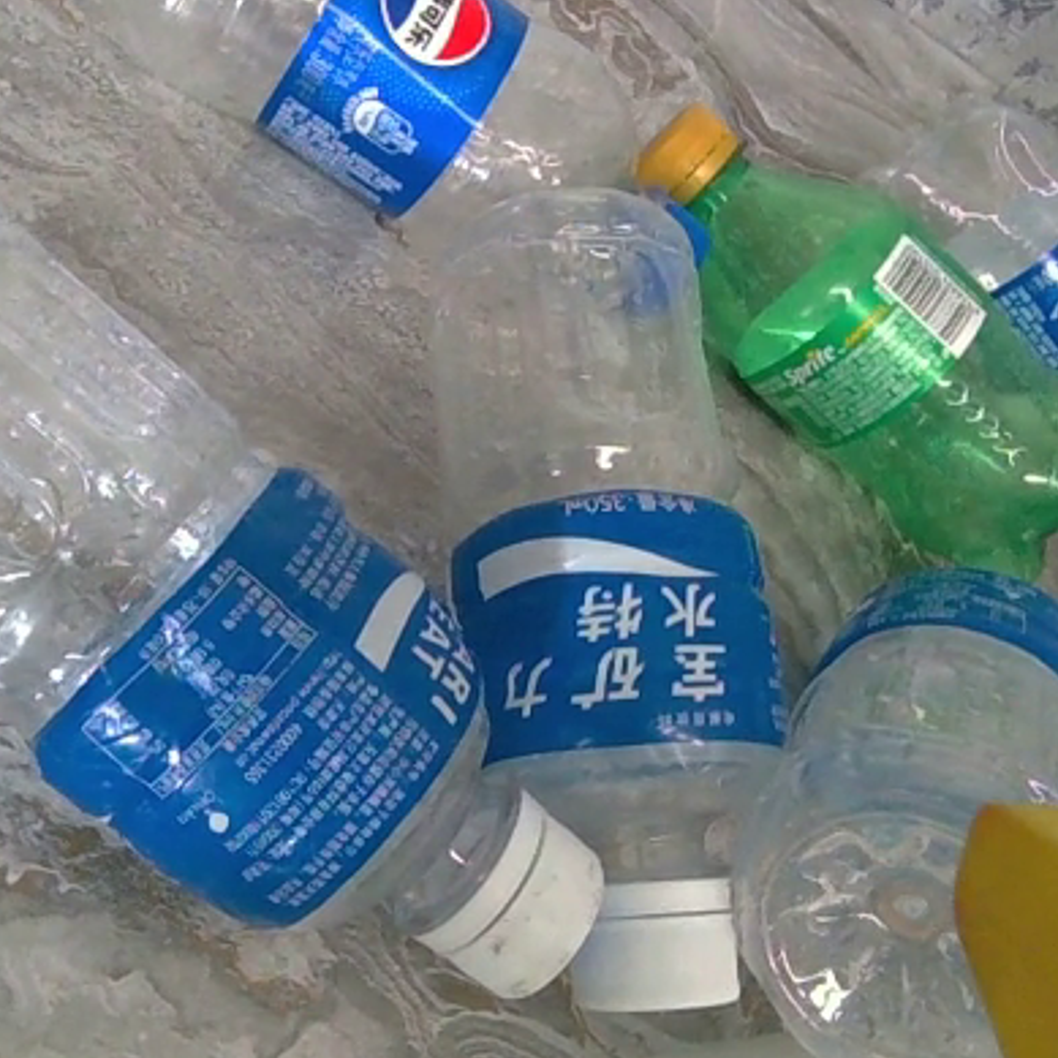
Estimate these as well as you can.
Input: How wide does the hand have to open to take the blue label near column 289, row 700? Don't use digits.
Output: fifty-eight millimetres
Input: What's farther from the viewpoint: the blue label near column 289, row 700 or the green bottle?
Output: the green bottle
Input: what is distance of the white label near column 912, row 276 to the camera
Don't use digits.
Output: two hundred seventy-one millimetres
